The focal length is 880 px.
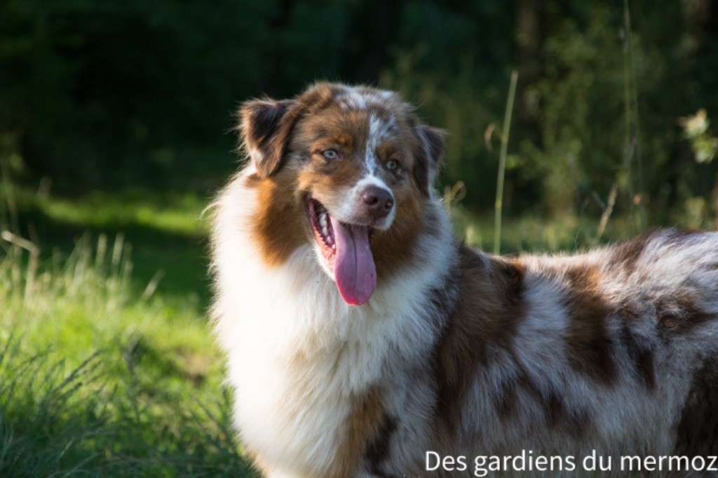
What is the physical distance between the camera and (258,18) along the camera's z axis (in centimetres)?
1773

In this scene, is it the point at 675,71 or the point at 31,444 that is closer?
the point at 31,444

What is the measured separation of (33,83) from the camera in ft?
42.0

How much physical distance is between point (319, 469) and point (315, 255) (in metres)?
0.90

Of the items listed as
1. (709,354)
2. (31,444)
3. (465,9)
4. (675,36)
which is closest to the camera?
(709,354)

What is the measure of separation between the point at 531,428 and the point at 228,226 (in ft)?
5.28

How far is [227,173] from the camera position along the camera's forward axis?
2403cm

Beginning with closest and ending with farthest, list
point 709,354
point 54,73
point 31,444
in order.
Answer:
point 709,354 < point 31,444 < point 54,73

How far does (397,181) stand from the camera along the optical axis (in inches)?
153

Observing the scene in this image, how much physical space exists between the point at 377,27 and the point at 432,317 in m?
26.6

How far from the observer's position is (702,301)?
12.2 feet

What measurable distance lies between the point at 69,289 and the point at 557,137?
36.0 ft

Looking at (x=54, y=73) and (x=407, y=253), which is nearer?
(x=407, y=253)

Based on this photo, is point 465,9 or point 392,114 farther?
point 465,9

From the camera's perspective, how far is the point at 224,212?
4.07m

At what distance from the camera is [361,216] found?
362 centimetres

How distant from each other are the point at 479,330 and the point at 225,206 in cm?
130

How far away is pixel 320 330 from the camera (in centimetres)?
373

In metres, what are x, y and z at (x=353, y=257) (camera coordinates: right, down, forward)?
(-0.02, 0.08, 3.70)

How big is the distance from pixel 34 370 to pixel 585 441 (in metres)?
3.01

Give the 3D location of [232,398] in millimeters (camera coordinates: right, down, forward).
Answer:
(-703, 885, 4867)

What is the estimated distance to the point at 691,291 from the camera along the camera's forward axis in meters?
3.74

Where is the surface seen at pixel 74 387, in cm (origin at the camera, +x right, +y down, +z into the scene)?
(-150, 78, 461)
